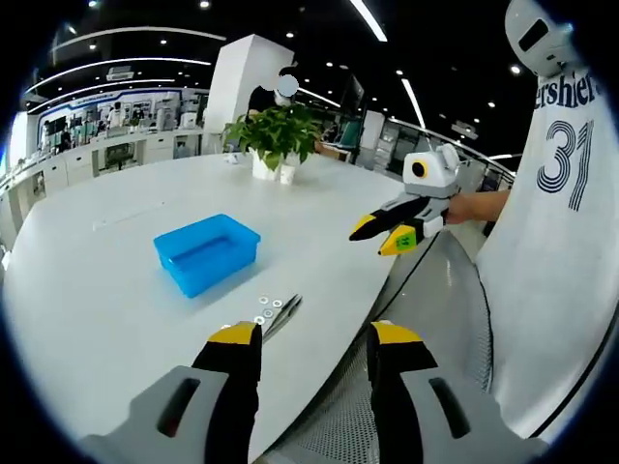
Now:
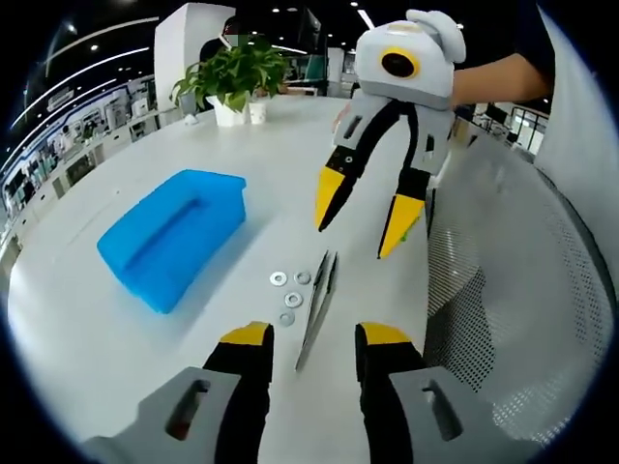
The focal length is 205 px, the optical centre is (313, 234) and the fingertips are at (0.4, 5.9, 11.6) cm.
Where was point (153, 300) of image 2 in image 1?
[188, 287]
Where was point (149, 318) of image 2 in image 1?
[177, 297]
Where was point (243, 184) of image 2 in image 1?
[258, 239]
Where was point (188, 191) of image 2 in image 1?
[221, 230]
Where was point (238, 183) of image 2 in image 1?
[255, 237]
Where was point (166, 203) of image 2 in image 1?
[205, 232]
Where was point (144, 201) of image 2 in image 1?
[191, 226]
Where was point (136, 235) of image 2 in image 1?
[181, 245]
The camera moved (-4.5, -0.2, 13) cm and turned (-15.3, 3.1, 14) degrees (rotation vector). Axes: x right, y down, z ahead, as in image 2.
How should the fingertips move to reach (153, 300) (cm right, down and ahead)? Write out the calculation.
Same point in image 1: (188, 287)
Lens distortion: too large to triangulate
Depth by eye ≈ 12.4 cm
Right of the camera ≈ -13.2 cm
Down from the camera ≈ 5.5 cm
Offset = (right, down, depth) - fingertips = (-13.2, 5.5, 12.4) - (0.4, 5.9, 11.6) = (-13.6, -0.4, 0.8) cm
Between the fingers? no
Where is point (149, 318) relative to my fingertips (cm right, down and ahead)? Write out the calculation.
Same point in image 1: (177, 297)
Lens distortion: too large to triangulate
Depth by eye ≈ 13.6 cm
Right of the camera ≈ -15.7 cm
Down from the camera ≈ 8.1 cm
Offset = (right, down, depth) - fingertips = (-15.7, 8.1, 13.6) - (0.4, 5.9, 11.6) = (-16.1, 2.2, 2.0) cm
Between the fingers? no
